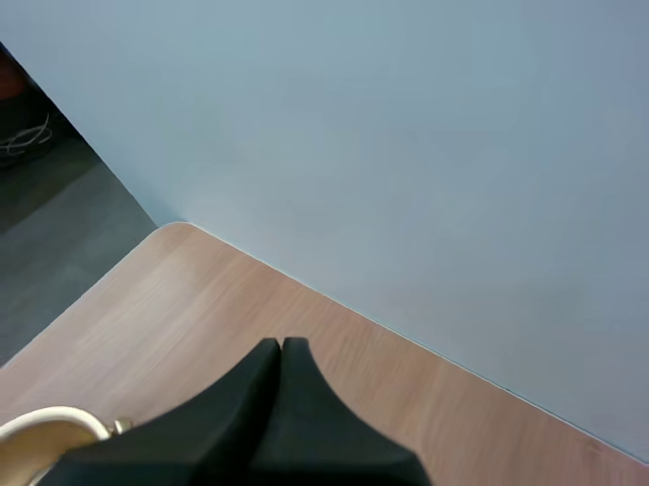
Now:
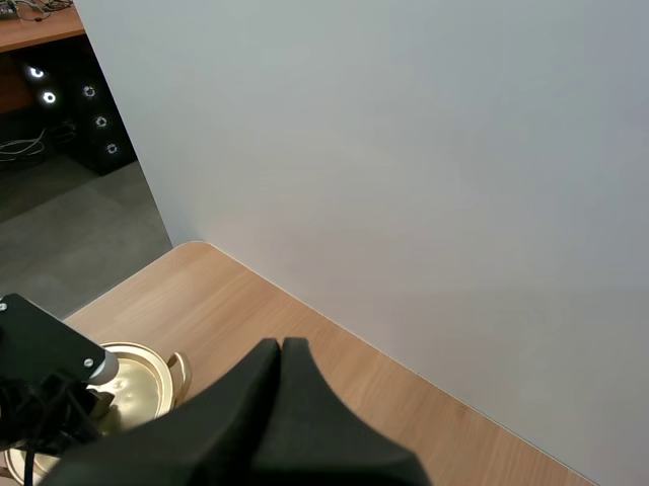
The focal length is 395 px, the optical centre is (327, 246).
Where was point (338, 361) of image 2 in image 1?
[381, 380]
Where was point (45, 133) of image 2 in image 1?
[49, 118]
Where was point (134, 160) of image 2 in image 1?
hidden
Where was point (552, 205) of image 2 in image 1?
out of view
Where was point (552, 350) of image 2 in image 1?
out of view
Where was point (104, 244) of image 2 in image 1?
[124, 226]
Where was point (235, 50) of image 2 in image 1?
out of view
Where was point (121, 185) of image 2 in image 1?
hidden
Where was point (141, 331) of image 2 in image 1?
[108, 361]
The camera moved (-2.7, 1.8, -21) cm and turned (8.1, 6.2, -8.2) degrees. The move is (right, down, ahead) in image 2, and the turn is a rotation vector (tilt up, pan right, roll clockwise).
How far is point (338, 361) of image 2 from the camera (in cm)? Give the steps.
Same point in image 1: (381, 380)
Lens distortion: small
Without the rotation = (381, 380) rotated by (-8.1, -6.2, 8.2) degrees = (315, 448)
Disparity in y = 448 - 361 = 87 px
Pixels from centre = 448 - 246 = 202 px
Depth = (focal length * move down - pixels from centre * move ahead) / disparity = (395 * 1.8 - 202 * (-21)) / 87 = (711 - (-4242)) / 87 = 4953 / 87 = 56.9 cm
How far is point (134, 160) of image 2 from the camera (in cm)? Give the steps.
Same point in image 1: hidden, so can't triangulate
Depth: about 236.6 cm
